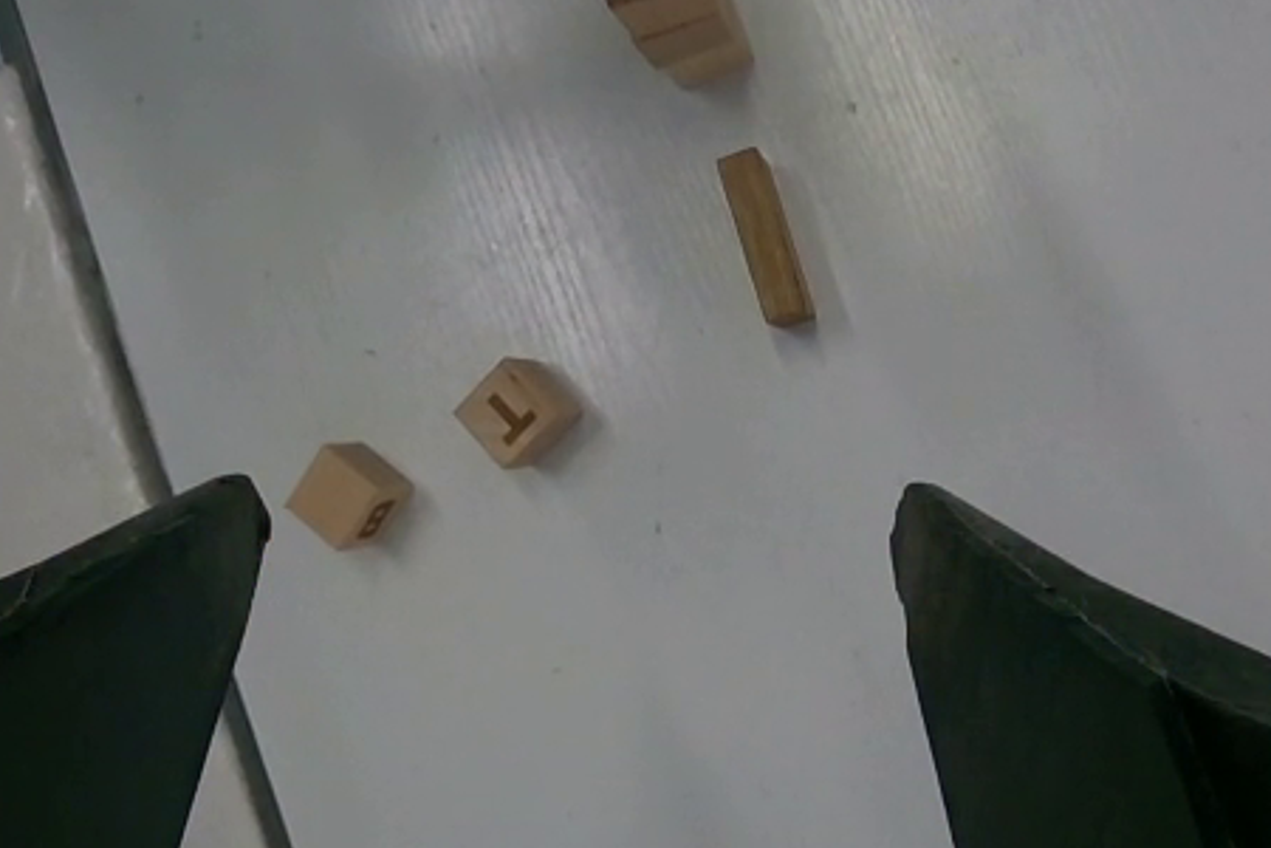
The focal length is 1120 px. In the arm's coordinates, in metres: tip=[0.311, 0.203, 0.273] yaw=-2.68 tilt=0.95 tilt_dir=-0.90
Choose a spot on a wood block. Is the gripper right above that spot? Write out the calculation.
Wood block: at (348, 498)
Going straight down, the gripper lands at: (808, 450)
Gap right in the image ≈ -0.168 m
Gap up in the image ≈ -0.019 m
Image right, in the arm's axes = (cos(yaw), sin(yaw)) = (cos(-2.68), sin(-2.68)) = (-0.895, -0.445)
Image up, in the arm's axes = (-sin(yaw), cos(yaw)) = (0.445, -0.895)
Move = gap right · image right + gap up · image up = -0.168 · (-0.895, -0.445) + (-0.019) · (0.445, -0.895) = (0.142, 0.092) m
Target = tip + move = (0.311, 0.203) + (0.142, 0.092) = (0.453, 0.295) m
Length of the move = √(0.142² + 0.092²) = 0.169 m
Lined up (within 0.02 m)? 0.169 ≥ 0.02, so no
